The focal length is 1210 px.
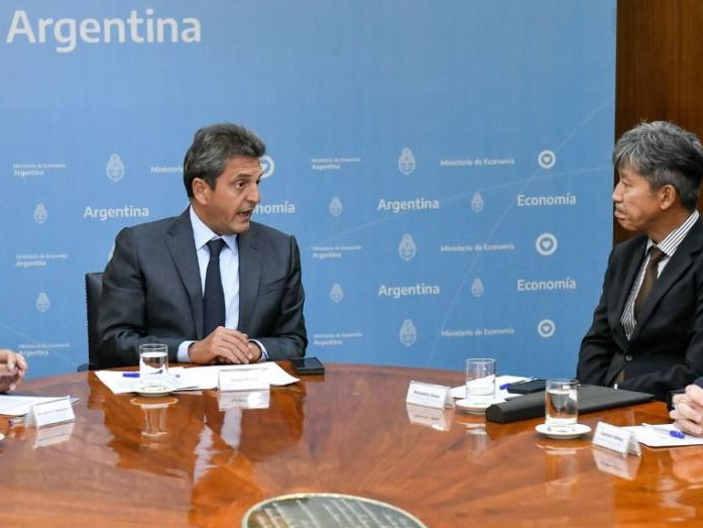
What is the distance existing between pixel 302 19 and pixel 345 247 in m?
1.12

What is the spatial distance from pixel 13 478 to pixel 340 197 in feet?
12.0

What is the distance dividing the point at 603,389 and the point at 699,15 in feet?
14.1

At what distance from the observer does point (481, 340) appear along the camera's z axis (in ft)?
20.2

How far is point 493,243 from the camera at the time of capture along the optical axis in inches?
241

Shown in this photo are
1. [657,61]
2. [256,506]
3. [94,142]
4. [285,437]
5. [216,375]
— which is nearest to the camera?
[256,506]

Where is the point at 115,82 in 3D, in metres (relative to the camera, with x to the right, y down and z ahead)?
(-1.10, -0.85, 5.64)

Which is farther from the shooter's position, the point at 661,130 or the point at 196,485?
the point at 661,130

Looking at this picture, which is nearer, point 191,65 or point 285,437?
point 285,437

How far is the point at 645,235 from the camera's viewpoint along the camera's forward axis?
421 centimetres

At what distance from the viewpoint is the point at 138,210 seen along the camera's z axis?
570cm

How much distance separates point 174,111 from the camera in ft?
18.8

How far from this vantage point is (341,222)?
596cm

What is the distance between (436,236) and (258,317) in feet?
6.41

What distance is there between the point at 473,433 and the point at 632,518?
27.8 inches

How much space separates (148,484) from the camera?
2.41 metres

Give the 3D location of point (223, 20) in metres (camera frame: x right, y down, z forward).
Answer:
(-0.61, -1.15, 5.76)

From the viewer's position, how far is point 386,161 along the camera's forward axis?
5.98 meters

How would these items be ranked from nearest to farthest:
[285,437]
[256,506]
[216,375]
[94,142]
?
[256,506] < [285,437] < [216,375] < [94,142]

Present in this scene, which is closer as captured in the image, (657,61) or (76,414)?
(76,414)

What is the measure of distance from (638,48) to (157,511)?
554cm

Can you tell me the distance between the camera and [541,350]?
20.5ft

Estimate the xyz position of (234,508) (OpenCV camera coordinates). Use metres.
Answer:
(-0.22, 0.46, 2.26)
